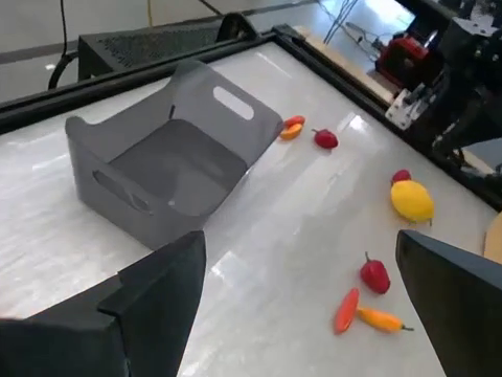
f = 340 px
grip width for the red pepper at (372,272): 0.037 meters
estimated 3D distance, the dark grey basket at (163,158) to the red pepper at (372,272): 0.272 meters
